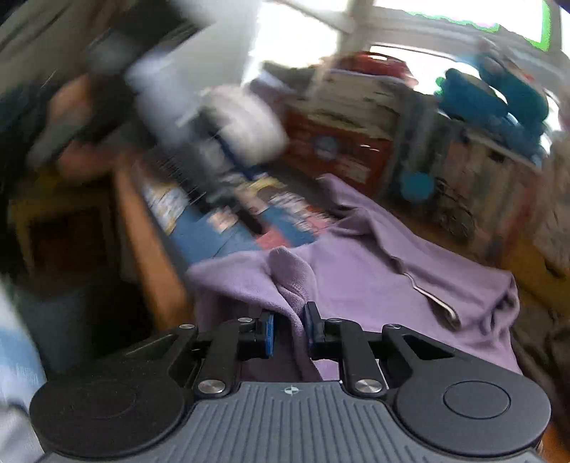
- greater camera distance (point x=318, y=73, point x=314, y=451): Point x=318, y=73.
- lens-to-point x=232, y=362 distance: 2.7 inches.
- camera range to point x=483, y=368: 2.1 inches.
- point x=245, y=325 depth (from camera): 3.7 inches.
